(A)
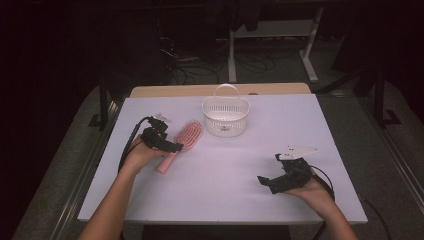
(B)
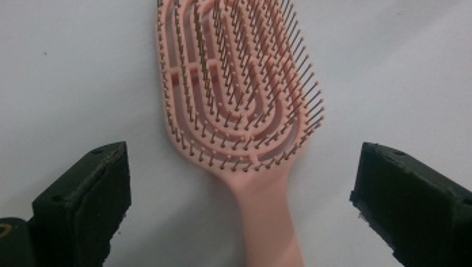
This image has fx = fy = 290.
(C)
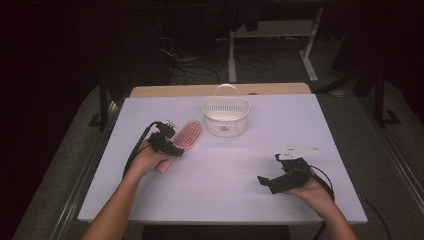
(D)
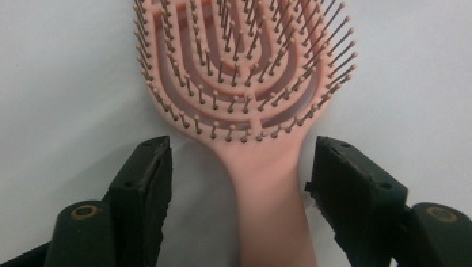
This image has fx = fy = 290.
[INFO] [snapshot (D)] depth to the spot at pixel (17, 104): 11.1 cm.
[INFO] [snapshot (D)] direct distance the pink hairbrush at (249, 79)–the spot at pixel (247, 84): 0.2 cm.
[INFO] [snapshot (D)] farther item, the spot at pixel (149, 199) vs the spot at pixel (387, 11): The spot at pixel (387, 11).
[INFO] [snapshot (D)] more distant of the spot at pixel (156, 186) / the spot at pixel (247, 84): The spot at pixel (247, 84).
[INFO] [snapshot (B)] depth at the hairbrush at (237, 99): 14.3 cm.
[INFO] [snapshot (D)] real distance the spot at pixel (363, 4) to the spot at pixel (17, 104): 14.7 cm.
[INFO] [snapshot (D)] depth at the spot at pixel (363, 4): 12.7 cm.
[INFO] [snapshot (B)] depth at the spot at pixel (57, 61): 15.0 cm.
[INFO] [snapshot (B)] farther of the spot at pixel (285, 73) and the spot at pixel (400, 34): The spot at pixel (400, 34).
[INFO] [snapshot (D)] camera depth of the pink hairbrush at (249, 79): 10.1 cm.
